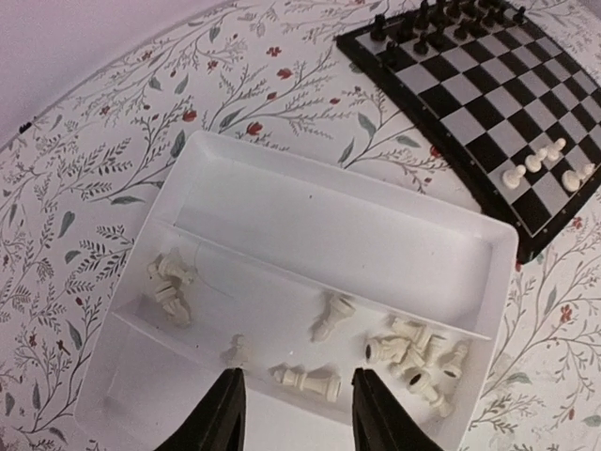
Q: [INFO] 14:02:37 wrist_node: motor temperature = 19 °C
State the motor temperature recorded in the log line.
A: The logged motor temperature is 19 °C.
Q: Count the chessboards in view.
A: One
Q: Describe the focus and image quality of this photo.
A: Slightly soft and grainy
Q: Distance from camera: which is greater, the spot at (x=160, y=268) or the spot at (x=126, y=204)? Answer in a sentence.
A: Of the spot at (x=160, y=268) and the spot at (x=126, y=204), the more distant from the viewpoint is the spot at (x=126, y=204).
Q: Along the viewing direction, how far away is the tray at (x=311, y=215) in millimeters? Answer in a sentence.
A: Looking through the camera, the tray at (x=311, y=215) is about 249 mm away.
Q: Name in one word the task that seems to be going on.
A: Sorting
